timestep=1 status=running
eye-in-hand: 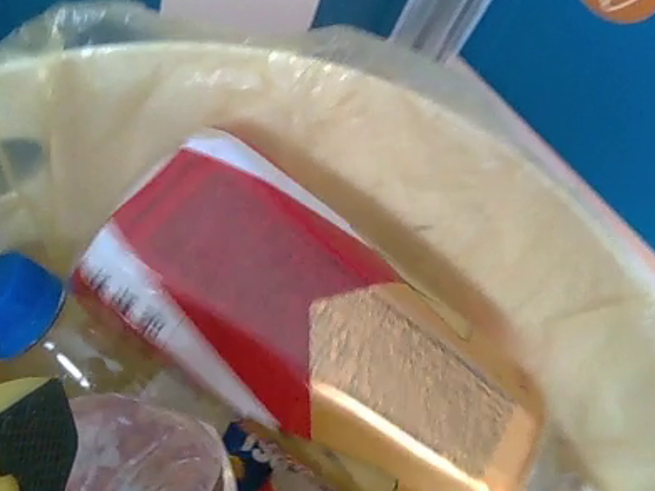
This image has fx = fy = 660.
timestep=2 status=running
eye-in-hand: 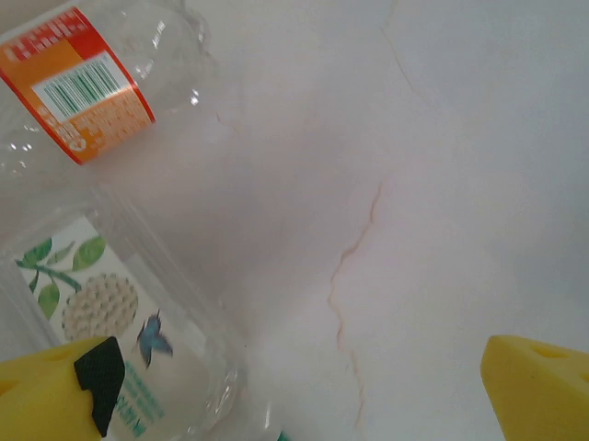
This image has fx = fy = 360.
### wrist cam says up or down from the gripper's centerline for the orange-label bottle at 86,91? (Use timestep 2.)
Going by the hand-eye camera, the hand must shift toward the orange-label bottle at 86,91 up.

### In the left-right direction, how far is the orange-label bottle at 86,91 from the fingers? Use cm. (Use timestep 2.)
The lateral shift required before the jaws line up with the orange-label bottle at 86,91 is 8.8 centimetres left.

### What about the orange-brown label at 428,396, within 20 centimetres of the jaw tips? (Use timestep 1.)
yes

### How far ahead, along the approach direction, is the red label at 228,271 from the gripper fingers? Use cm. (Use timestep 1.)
Counting only the direction the gripper points, the red label at 228,271 is ahead of the jaw tips by 7.7 centimetres.

